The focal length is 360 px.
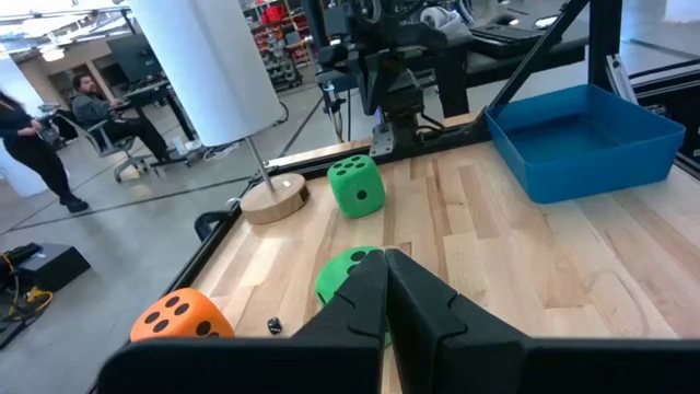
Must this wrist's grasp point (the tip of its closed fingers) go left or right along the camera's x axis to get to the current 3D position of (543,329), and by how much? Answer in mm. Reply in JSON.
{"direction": "right", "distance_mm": 169}

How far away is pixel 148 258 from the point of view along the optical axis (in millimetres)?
2673

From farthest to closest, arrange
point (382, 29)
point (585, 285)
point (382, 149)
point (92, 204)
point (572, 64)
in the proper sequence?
point (92, 204)
point (572, 64)
point (382, 149)
point (382, 29)
point (585, 285)

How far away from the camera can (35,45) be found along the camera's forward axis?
4.893 m

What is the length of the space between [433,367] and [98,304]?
290.2 cm

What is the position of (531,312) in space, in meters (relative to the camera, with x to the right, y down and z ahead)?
(0.177, 0.112, 0.351)

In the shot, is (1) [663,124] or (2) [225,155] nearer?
(1) [663,124]

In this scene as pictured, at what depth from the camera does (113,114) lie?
3959 millimetres

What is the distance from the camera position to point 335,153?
2.764 feet

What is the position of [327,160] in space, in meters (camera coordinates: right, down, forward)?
(-0.060, -0.093, 0.828)

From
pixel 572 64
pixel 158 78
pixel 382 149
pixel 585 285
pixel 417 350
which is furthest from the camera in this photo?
pixel 158 78

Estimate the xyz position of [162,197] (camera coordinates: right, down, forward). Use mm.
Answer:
(-2025, -29, 3742)

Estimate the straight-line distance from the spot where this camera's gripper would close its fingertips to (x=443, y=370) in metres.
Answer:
0.052

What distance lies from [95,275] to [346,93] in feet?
8.711

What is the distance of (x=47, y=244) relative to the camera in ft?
9.529

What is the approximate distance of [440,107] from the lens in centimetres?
106.0

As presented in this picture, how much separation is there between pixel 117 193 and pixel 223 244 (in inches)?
178.61

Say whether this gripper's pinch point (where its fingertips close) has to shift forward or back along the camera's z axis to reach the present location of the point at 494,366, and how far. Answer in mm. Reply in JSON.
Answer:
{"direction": "back", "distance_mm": 67}

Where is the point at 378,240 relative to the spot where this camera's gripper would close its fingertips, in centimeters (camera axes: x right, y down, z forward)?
(2.8, 4.0, 41.7)

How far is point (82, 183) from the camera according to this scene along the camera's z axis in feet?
16.911

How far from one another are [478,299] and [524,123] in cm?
43.6

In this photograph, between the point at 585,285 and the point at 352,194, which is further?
the point at 352,194

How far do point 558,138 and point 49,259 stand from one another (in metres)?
3.375

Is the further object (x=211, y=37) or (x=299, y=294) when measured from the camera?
(x=211, y=37)

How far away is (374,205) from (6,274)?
137.23 inches

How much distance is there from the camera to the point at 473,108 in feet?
3.378

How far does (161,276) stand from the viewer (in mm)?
2399
